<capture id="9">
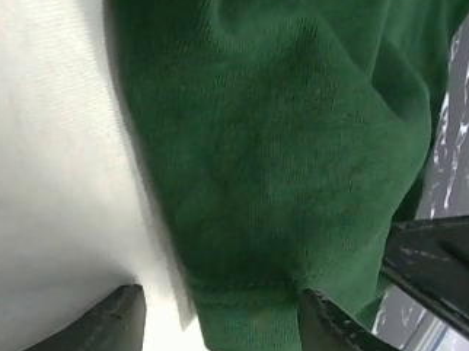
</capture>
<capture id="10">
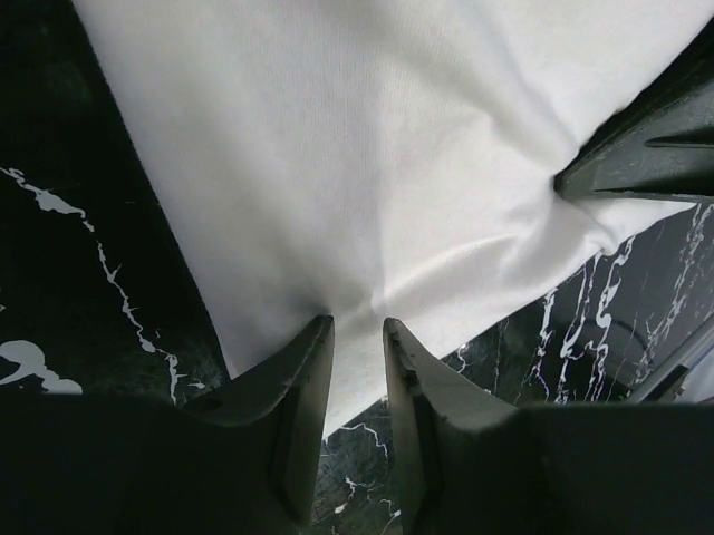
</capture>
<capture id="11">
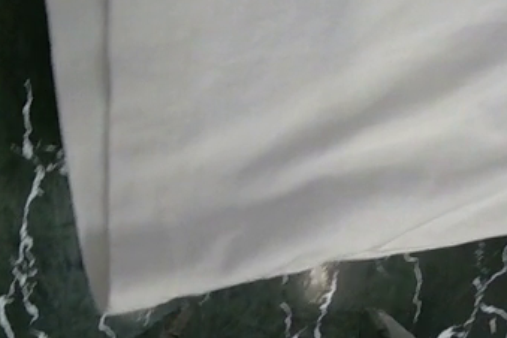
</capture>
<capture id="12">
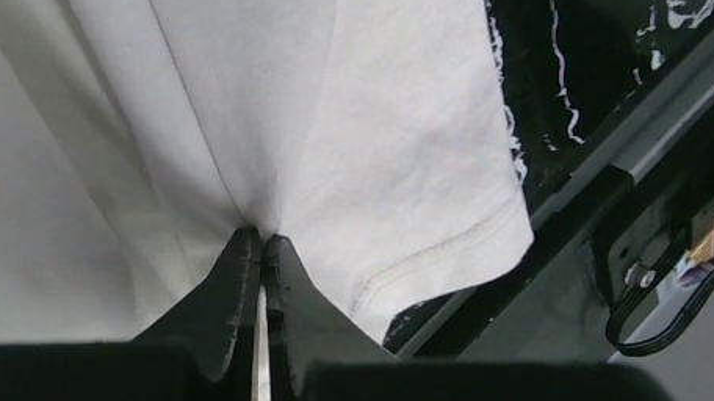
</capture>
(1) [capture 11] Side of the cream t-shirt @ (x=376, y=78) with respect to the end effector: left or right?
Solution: right
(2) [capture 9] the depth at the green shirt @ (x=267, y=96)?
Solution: 13.2 cm
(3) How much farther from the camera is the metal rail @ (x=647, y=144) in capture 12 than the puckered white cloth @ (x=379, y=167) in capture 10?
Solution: 13.3 cm
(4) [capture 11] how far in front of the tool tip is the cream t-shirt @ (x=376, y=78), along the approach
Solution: 12.2 cm
